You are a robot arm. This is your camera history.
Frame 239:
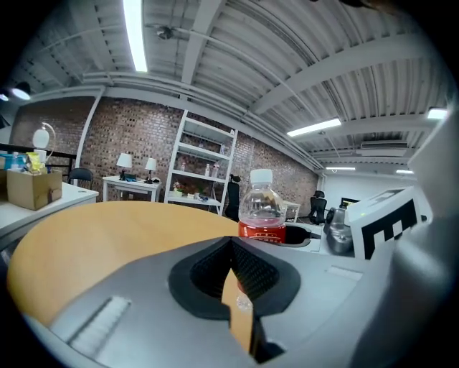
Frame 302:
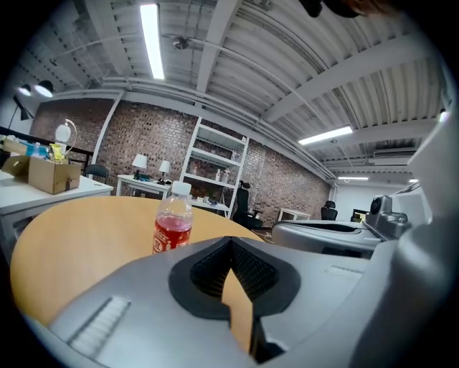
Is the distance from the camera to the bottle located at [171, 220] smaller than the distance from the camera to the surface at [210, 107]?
Yes.
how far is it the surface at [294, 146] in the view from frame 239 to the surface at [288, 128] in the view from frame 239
0.62 m.
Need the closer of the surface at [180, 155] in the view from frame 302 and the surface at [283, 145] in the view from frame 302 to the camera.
The surface at [180, 155] in the view from frame 302.
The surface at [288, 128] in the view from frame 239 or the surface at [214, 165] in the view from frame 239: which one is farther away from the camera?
The surface at [288, 128] in the view from frame 239.
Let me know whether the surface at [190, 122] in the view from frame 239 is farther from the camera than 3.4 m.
No.
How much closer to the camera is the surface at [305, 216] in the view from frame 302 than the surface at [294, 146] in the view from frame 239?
0.42 m.
